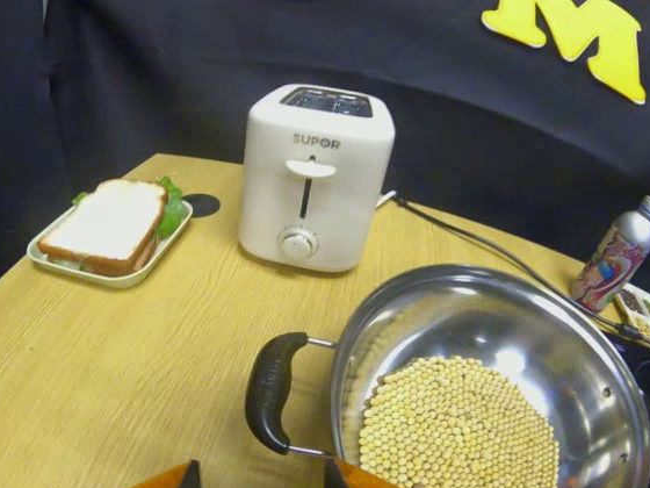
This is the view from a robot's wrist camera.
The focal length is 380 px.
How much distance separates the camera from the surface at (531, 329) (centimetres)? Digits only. 26.9
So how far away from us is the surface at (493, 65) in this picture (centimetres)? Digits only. 48.2
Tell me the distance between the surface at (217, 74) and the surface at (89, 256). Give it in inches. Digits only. 16.2
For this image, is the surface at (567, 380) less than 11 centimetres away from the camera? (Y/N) N
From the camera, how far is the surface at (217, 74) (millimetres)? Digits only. 520
